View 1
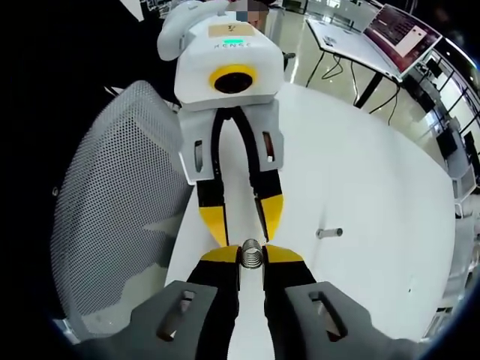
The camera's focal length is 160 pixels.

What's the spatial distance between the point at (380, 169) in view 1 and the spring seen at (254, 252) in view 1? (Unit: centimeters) 35.8 cm
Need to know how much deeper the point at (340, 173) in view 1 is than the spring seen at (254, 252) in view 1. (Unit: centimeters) 15.6 cm
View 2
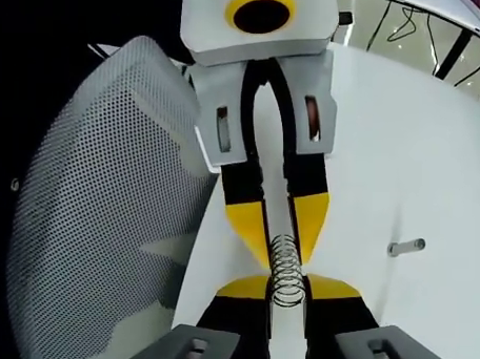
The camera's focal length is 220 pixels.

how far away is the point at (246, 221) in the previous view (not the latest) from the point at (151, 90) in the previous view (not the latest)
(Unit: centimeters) 22.9 cm
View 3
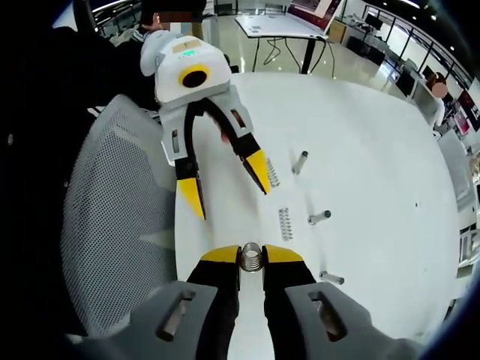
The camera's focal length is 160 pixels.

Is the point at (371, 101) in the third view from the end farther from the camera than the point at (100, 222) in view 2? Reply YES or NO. YES
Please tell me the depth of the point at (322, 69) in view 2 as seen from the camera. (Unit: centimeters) 11.0 cm
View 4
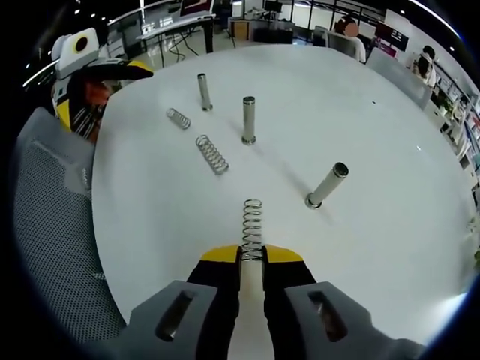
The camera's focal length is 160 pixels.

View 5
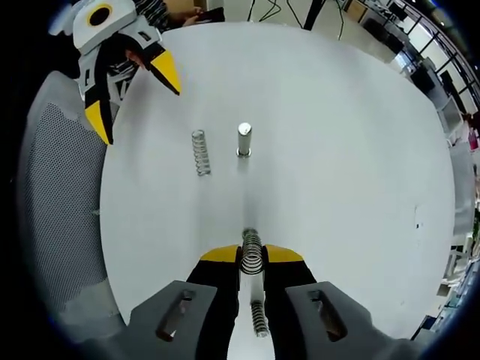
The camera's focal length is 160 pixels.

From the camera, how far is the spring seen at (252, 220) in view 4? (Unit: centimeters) 13.5 cm
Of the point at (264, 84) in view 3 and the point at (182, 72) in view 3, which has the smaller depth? The point at (182, 72) in view 3
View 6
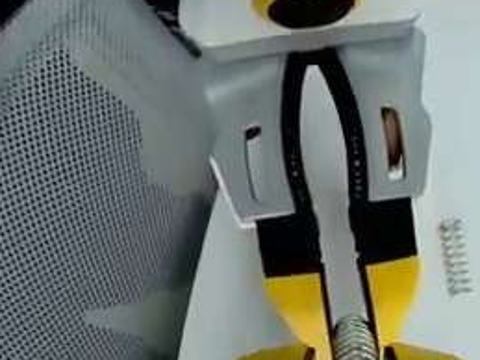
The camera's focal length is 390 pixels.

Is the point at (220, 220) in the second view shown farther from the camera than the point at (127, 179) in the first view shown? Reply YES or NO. YES
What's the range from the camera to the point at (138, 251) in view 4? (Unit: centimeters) 11.5 cm
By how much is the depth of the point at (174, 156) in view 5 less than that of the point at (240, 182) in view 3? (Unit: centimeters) 9.8 cm
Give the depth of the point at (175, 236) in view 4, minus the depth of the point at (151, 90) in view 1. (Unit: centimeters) -2.6 cm
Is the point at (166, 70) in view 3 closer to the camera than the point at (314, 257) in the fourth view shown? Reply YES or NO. YES
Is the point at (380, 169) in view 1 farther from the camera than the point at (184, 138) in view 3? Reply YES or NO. YES
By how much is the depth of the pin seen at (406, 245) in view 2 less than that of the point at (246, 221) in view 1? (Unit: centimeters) 7.3 cm
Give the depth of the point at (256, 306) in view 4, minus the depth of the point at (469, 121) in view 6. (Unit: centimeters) -17.8 cm
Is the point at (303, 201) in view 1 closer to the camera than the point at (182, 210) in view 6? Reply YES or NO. YES
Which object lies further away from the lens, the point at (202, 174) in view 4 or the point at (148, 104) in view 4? The point at (148, 104) in view 4
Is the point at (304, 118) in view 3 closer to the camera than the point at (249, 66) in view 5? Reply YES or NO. NO
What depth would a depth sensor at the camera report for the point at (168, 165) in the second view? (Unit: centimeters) 23.5 cm
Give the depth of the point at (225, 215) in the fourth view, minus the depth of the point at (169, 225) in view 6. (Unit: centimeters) -14.6 cm
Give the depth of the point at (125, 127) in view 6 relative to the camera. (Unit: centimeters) 24.6 cm
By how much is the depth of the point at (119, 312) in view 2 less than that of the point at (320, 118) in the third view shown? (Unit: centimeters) 15.2 cm
